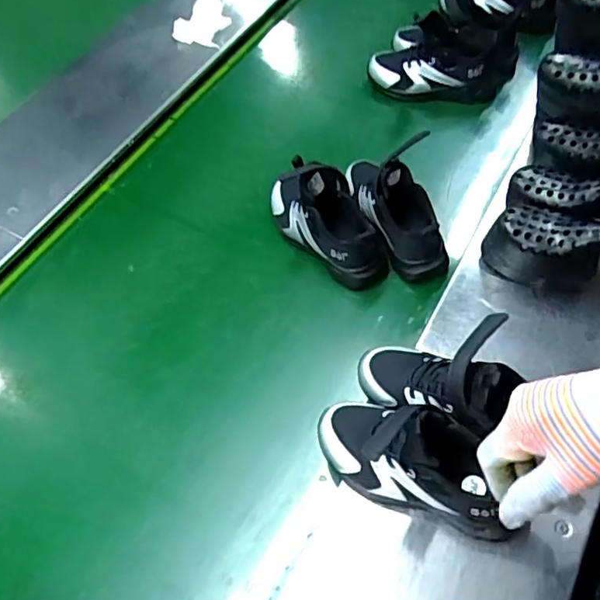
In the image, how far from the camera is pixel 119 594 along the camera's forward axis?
1.986 feet

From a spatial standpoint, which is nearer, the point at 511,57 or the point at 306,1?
the point at 511,57

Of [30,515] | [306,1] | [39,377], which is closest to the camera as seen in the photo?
[30,515]

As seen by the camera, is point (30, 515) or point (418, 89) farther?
point (418, 89)

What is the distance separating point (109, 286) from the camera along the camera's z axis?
81.9cm

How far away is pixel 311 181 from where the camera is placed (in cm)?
76.7

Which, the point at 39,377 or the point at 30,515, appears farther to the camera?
the point at 39,377

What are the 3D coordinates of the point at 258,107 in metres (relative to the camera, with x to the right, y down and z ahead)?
(-0.072, -0.338, 1.029)

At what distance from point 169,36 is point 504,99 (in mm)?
605

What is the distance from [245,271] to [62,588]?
0.420 meters

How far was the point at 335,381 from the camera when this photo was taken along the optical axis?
712 mm

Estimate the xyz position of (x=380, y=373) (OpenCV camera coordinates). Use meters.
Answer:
(0.087, 0.079, 0.624)

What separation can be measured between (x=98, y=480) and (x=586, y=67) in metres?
0.766

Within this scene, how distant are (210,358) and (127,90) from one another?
0.580m

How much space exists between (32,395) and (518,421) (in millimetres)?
575

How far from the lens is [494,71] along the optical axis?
36.19 inches

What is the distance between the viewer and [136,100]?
1075 millimetres

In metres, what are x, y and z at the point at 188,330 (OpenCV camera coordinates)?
(-0.144, 0.039, 0.773)

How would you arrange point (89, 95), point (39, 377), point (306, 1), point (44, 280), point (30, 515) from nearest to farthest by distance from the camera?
point (30, 515) < point (39, 377) < point (44, 280) < point (89, 95) < point (306, 1)

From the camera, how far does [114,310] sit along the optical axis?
0.796 metres

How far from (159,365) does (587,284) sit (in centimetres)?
53.2

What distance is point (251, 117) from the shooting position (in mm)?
1009

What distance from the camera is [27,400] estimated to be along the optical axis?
0.724 m
